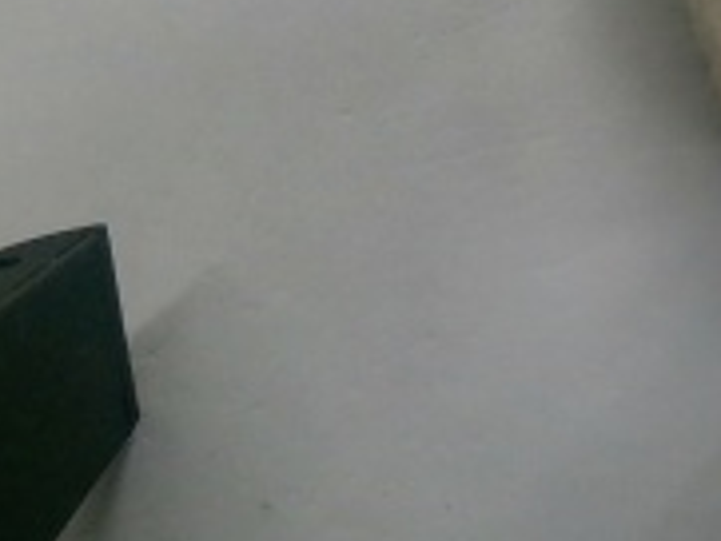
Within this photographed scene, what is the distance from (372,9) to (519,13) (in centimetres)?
2.0

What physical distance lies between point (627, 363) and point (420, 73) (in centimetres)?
4.8

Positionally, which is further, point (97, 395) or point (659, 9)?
point (659, 9)

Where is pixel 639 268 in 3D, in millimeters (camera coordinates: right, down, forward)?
(34, 0, 101)

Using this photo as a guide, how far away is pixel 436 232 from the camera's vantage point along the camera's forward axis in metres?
0.106

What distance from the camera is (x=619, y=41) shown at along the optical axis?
115mm

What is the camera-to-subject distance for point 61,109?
0.120 meters

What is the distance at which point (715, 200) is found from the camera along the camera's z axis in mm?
103

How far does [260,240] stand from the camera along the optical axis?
10.8cm

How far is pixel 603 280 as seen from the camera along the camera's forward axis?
10.1 cm

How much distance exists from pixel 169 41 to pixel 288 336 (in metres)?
0.047

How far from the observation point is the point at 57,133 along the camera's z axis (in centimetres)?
11.8

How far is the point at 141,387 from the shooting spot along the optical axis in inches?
4.04

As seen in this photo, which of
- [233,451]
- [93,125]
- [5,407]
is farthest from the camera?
[93,125]

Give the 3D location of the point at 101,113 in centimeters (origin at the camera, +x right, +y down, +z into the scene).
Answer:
(-3.3, -2.0, 11.9)

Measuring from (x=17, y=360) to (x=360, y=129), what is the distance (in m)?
0.054

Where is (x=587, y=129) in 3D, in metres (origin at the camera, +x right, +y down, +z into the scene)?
(0.030, -0.018, 0.110)

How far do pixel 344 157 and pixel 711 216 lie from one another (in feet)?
0.153

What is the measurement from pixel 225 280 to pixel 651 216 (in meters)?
0.052

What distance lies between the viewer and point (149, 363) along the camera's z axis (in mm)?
104

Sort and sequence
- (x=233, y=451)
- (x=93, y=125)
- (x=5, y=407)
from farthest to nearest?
1. (x=93, y=125)
2. (x=233, y=451)
3. (x=5, y=407)

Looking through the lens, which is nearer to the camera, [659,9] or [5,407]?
[5,407]

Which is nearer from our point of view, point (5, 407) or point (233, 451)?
point (5, 407)
